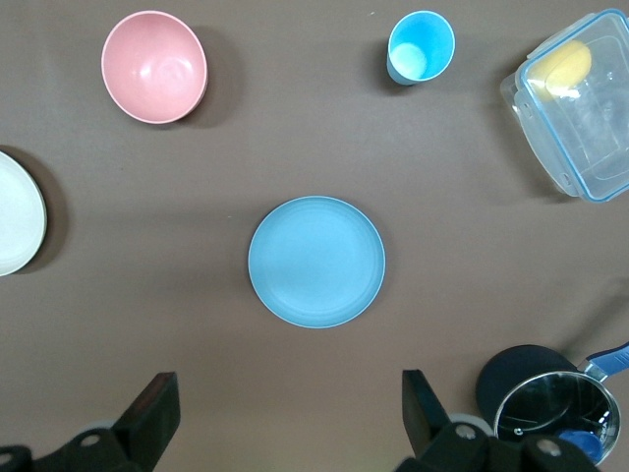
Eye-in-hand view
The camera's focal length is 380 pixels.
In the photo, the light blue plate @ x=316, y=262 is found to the right of the gripper.
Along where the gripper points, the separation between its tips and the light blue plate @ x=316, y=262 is 0.406 metres.
